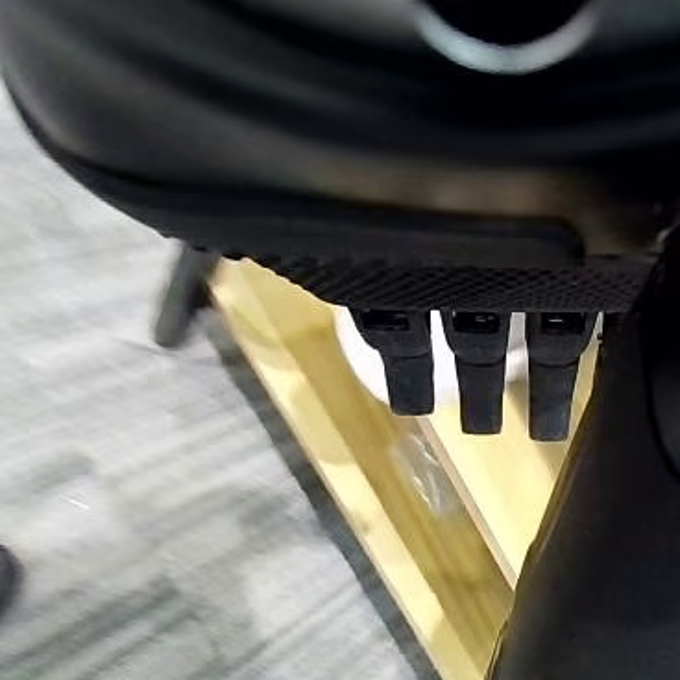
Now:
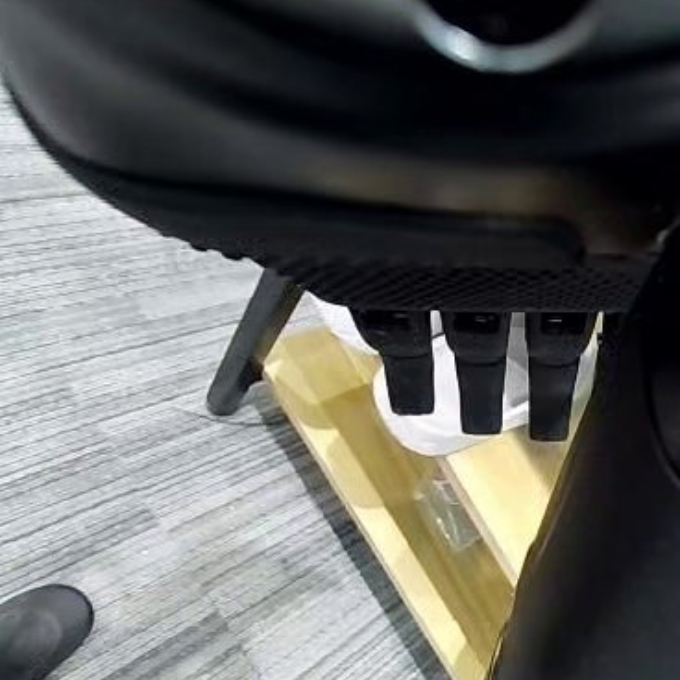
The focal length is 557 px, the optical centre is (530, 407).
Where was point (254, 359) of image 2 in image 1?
[202, 280]
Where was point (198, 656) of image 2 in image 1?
[144, 623]
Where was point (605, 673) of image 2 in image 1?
on the gripper
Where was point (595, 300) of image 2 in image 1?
on the gripper
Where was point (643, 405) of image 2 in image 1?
on the gripper
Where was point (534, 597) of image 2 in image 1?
on the gripper
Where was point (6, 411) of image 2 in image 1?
out of view
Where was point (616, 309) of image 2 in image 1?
on the gripper
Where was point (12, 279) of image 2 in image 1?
out of view
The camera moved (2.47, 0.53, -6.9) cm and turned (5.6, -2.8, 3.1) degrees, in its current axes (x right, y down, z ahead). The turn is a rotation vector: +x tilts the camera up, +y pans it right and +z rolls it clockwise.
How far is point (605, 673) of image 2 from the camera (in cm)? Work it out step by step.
Same point in image 1: it moves with the camera, so can't triangulate
Estimated depth ≈ 6.8 cm
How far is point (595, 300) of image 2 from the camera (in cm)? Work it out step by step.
Same point in image 1: it moves with the camera, so can't triangulate
Estimated depth ≈ 8.2 cm
